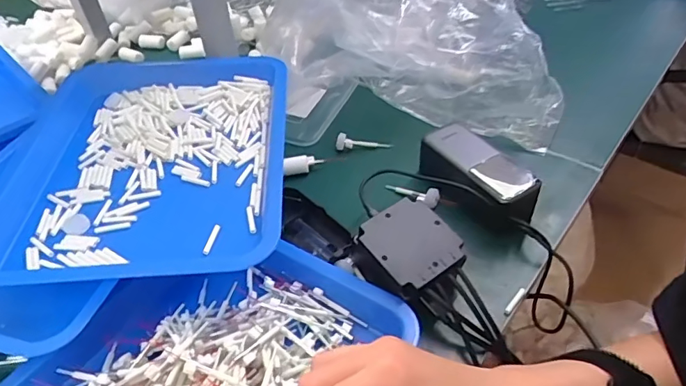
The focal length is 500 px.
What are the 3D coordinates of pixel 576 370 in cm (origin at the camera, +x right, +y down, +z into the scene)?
(13.3, 10.1, 28.6)

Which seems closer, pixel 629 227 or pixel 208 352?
pixel 208 352

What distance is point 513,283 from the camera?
0.463 metres

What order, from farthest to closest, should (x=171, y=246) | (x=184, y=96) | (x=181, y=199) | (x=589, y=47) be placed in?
(x=589, y=47), (x=184, y=96), (x=181, y=199), (x=171, y=246)

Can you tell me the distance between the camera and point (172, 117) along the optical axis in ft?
1.807

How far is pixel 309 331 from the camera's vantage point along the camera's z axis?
0.418 m

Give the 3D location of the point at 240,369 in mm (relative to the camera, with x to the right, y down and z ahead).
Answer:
(-76, 130, 363)

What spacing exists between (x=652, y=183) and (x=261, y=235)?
1344mm

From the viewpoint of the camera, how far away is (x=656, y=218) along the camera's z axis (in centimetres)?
143.2

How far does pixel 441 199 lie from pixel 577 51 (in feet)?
1.584

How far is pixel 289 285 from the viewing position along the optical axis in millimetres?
459

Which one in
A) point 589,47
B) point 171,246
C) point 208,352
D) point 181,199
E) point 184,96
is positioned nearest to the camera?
point 208,352

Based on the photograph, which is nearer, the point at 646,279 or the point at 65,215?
the point at 65,215

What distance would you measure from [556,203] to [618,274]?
113.6cm

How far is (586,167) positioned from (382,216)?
258 mm

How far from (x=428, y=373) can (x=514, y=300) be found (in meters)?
0.226

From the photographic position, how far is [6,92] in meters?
0.674

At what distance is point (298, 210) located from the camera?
509mm

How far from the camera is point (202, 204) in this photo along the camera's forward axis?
46.1 cm

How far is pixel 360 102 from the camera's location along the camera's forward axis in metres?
0.780

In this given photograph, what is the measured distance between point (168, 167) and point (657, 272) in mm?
1465

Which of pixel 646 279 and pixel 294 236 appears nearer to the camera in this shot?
pixel 294 236

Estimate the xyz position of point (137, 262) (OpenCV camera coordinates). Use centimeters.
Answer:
(-16.8, 5.7, 40.1)
